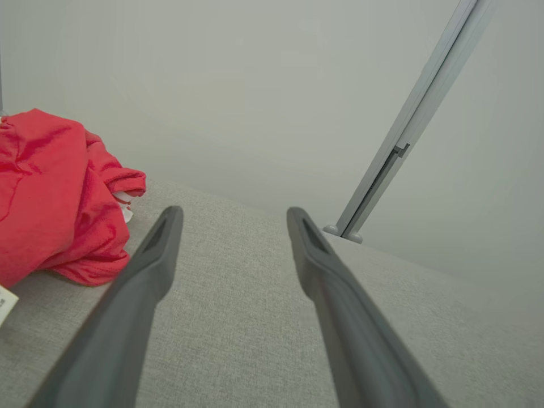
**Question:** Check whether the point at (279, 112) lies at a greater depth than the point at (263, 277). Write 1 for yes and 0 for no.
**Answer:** 1

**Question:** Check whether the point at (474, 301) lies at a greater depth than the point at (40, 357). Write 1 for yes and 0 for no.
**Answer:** 1

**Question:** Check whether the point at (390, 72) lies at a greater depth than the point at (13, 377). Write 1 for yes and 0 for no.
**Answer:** 1

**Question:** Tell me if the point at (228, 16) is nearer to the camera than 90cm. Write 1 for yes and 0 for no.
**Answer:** 1

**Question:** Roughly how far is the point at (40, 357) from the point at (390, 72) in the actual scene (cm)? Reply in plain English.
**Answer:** They're about 70.1cm apart.

